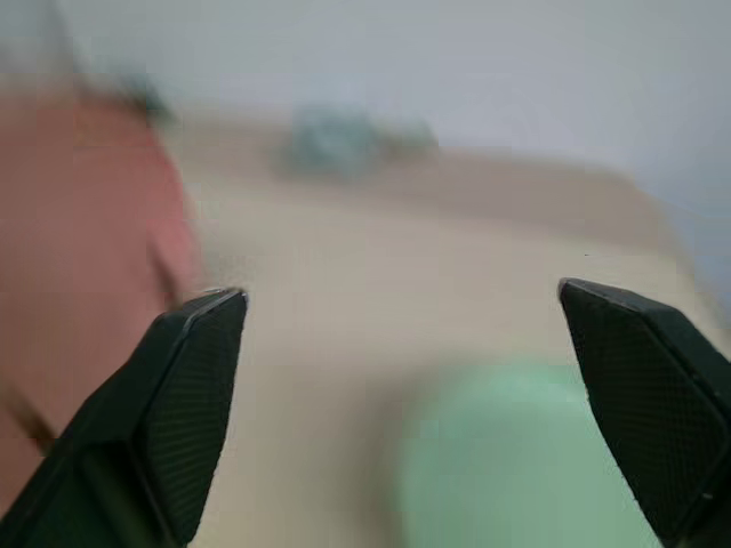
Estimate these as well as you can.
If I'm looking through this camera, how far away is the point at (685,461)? 0.064 m.
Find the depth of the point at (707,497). Roughly 0.061 m from the viewpoint.
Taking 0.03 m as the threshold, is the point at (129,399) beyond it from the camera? Yes.
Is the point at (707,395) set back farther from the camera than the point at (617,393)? No.
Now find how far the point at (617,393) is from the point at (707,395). I'd say 0.021 m.
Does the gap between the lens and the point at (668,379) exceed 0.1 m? No.
